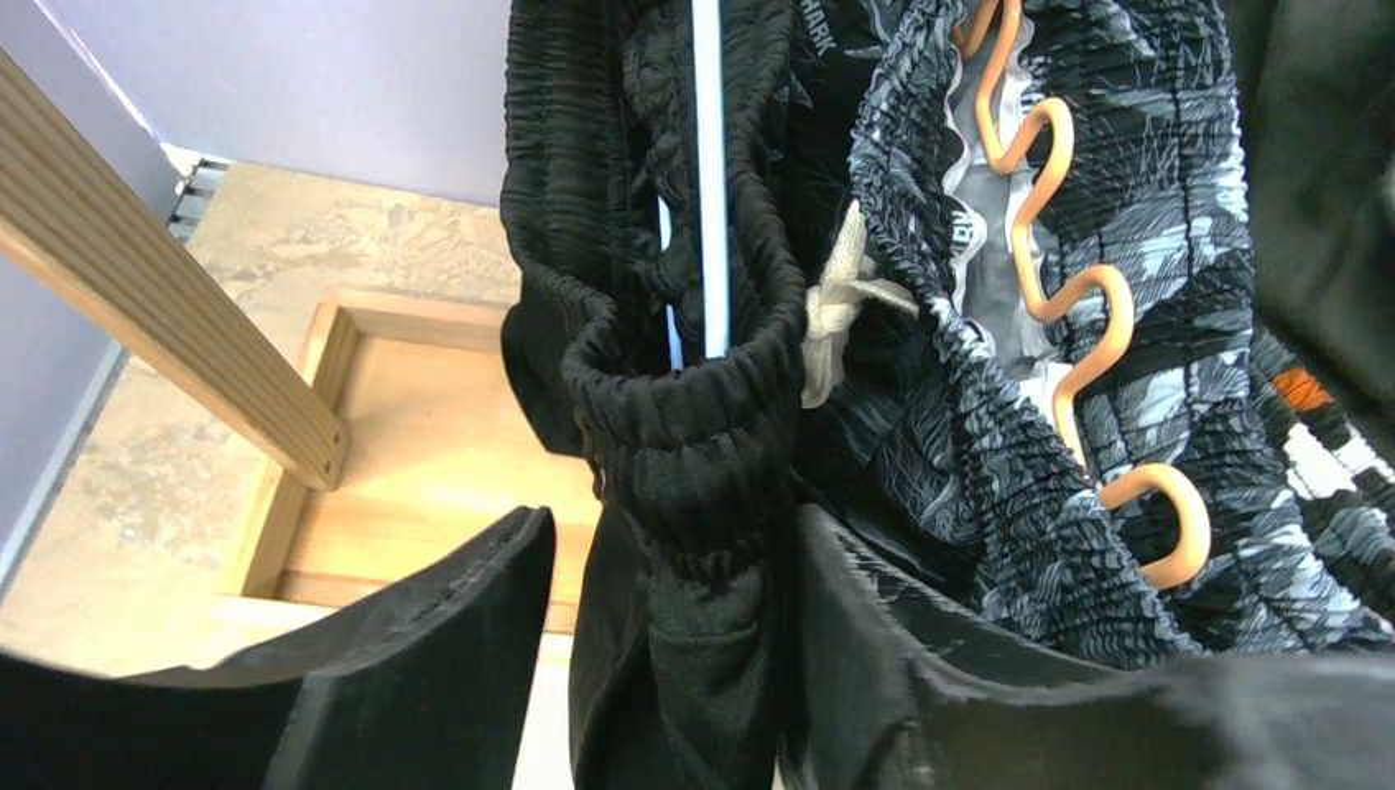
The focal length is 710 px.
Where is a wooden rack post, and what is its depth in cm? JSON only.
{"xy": [84, 234], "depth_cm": 25.6}
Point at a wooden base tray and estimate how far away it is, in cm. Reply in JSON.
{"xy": [448, 461], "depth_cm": 52.3}
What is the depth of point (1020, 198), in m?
0.191
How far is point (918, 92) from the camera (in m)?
0.170
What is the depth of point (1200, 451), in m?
0.146
